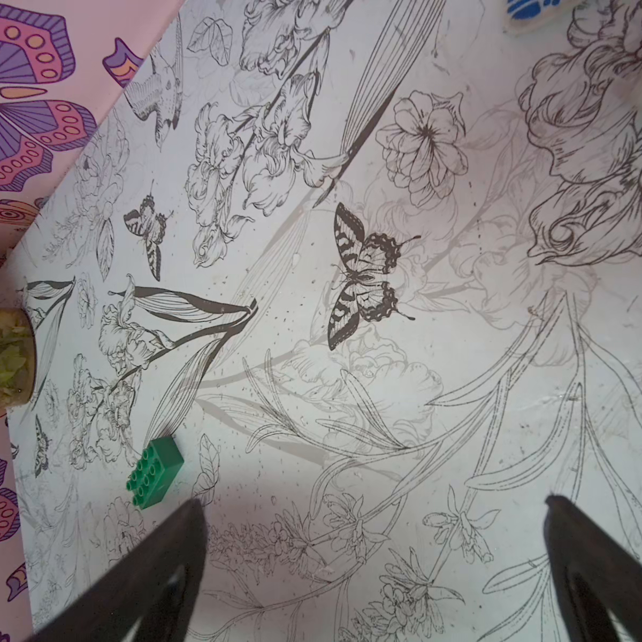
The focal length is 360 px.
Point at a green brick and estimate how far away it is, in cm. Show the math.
Pixel: (159, 464)
Edges: (135, 504), (173, 440)
Span in pixels = √((173 - 135)² + (504 - 440)²) = 74 px
Real span ≈ 6.8 cm
Distance = focal length × real span / span in pixels = 360 × 6.8 / 74 = 33.1 cm
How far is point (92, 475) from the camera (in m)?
0.447
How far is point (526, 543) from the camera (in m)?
0.184
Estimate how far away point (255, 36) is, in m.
0.282
